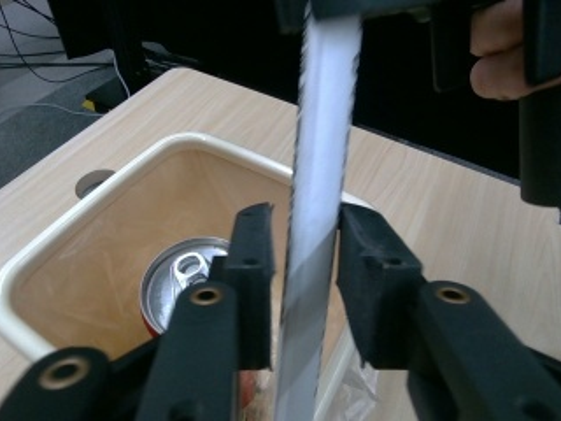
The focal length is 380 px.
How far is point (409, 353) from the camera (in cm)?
7.7
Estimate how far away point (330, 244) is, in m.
0.104
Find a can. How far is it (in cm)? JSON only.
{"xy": [179, 267], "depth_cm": 17.9}
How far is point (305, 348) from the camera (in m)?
0.120
